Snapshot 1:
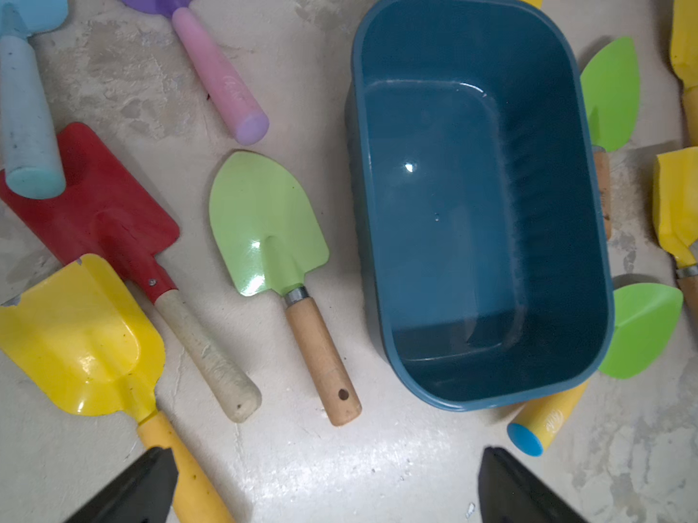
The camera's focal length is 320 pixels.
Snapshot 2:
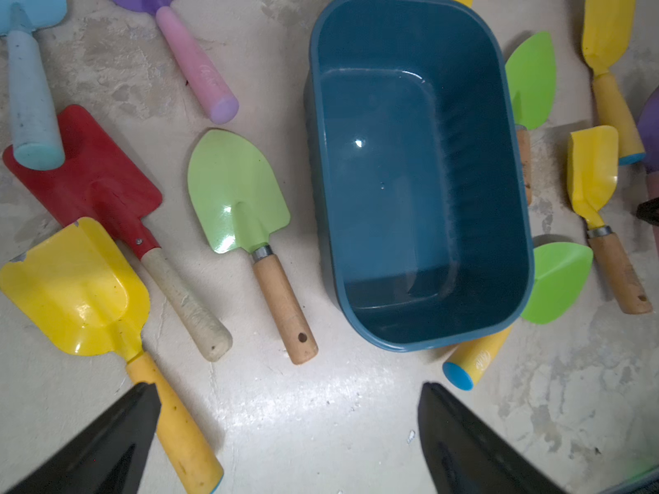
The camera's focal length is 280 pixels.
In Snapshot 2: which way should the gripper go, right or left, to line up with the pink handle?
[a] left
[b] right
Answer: [a] left
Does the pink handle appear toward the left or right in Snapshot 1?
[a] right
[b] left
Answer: [b] left
